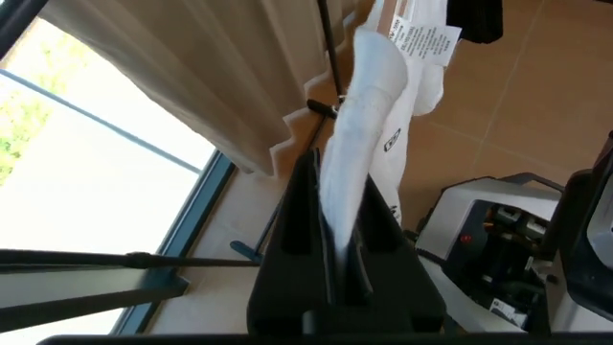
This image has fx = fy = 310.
The point at column 298, row 17 appears at a camera distance of 1174 mm.
The camera is separated from the point at column 513, row 168 by 1264 mm.
The point at column 500, row 50 lies at a distance from the point at column 591, row 109 of about 441 mm.
The point at column 232, row 65 sits 939 mm from the camera.
The point at column 526, row 181 lies at roughly 1047 mm from the camera.
The image puts the point at column 500, row 50 at a depth of 1438 mm.
The distance from the camera to the point at column 591, row 109 is 1259 mm.
